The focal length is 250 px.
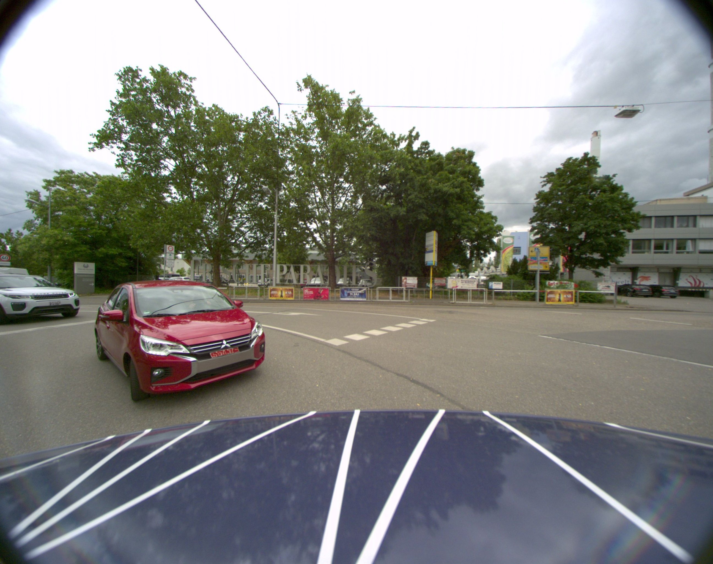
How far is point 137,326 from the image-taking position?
340cm

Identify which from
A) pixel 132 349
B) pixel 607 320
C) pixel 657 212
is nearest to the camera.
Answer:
pixel 132 349

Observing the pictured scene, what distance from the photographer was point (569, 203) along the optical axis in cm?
1926

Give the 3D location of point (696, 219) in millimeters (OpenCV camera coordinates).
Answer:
(45446, -8806, 33578)

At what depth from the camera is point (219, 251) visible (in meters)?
25.5

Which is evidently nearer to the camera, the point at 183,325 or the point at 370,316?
the point at 183,325

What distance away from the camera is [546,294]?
15.0m

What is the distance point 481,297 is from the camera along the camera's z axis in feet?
63.2

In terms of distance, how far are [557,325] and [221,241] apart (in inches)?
975

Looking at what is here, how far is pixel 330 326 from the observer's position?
8326mm

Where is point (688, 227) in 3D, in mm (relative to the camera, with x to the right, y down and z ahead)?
(44497, -7672, 33662)

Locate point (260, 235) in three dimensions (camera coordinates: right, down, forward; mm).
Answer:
(-12211, -6220, 31551)

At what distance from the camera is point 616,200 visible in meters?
17.6

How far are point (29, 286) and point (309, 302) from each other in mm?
12347

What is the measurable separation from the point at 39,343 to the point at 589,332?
598 inches

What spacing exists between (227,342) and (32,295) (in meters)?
10.2

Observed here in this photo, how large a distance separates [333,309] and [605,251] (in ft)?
79.3

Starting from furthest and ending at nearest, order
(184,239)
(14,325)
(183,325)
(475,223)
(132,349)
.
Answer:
(184,239)
(475,223)
(14,325)
(183,325)
(132,349)

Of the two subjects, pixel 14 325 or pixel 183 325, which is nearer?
pixel 183 325

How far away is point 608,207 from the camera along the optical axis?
17167mm

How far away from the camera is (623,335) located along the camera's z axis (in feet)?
24.1

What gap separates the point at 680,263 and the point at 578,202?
3167 centimetres
